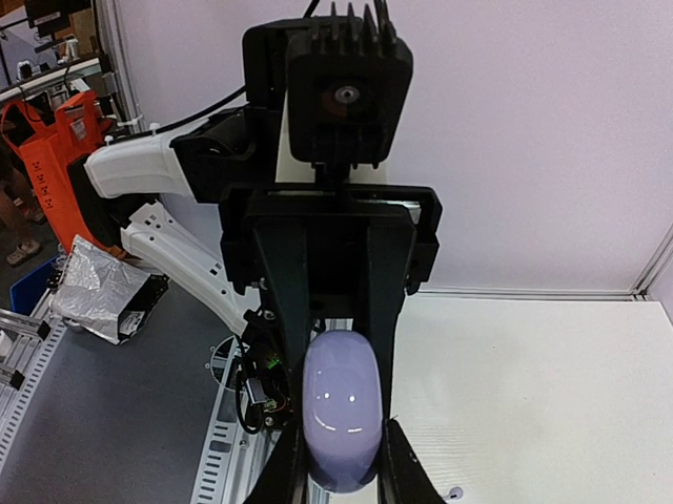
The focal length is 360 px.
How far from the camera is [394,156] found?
1.630 feet

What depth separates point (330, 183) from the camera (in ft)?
0.554

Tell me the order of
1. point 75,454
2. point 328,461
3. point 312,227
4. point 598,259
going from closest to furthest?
1. point 328,461
2. point 312,227
3. point 75,454
4. point 598,259

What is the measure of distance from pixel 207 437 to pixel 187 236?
26.5 cm

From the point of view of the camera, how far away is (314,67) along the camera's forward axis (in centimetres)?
9.0

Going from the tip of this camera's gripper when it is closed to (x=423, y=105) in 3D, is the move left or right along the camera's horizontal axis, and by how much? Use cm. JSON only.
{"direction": "right", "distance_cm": 11.1}

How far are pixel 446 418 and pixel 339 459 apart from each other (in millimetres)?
430

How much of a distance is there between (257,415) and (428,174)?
1.354 feet

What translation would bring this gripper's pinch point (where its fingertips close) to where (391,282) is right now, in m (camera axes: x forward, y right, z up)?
(0.036, 0.018, 0.041)

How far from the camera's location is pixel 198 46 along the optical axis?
402 millimetres

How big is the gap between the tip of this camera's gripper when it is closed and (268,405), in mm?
338

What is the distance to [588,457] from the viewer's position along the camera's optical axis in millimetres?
366

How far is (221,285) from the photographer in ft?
1.277

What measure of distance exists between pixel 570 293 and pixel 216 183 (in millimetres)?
701

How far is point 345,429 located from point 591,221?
25.66 inches

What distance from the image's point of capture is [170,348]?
1.688ft

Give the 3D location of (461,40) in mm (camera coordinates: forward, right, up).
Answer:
(374, 152, 261)

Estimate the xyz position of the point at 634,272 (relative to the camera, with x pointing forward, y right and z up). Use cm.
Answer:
(60.9, 65.9, -4.7)

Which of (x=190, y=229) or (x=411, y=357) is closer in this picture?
(x=411, y=357)

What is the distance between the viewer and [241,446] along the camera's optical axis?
40.3 cm

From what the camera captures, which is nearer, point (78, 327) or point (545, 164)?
point (545, 164)

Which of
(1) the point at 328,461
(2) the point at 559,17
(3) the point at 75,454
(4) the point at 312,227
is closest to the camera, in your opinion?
(1) the point at 328,461

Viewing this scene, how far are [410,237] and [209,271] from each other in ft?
1.017

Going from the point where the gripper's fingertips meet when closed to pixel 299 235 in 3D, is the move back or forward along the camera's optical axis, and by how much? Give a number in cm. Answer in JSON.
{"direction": "forward", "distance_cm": 4.4}

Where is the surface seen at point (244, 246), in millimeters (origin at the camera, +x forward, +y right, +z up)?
(167, -44, 2)

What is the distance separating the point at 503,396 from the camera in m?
0.457
